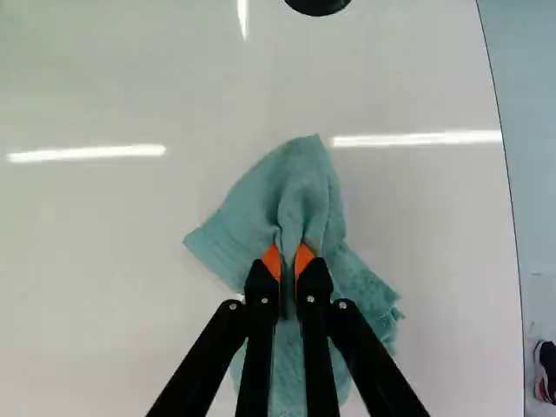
### What's the as-the-crow-flies distance from the surface at (275, 76) to the surface at (389, 360)?
26.3 cm

### Q: distance between the surface at (420, 130) and the surface at (445, 254)?
13.3 cm

### Report the depth value at the surface at (200, 53).
22.8 cm

### What's the distance to the surface at (275, 76) from the camera position?
22.6 cm

### Which one's nearer, the surface at (389, 360) or the surface at (405, 243)?
the surface at (389, 360)

### depth from camera for the surface at (146, 383)
20.2 cm

### Could you estimate how far the surface at (445, 254) is from the camera?
21.2 cm

### At what distance from the camera does the surface at (420, 130) appear?
22.0 cm

